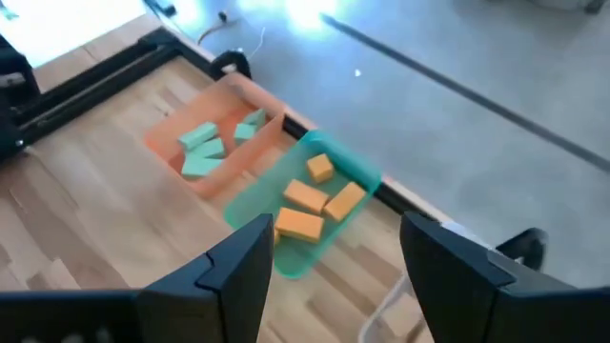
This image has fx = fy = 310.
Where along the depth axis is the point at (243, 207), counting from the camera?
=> 448 mm
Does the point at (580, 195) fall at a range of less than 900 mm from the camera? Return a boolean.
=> False
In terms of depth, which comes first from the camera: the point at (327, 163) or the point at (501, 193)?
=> The point at (327, 163)
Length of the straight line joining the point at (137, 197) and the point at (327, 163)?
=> 297 mm
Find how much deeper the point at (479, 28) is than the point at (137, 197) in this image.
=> 1616 mm
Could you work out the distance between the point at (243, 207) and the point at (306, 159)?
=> 122 mm
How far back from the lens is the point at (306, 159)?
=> 490 mm
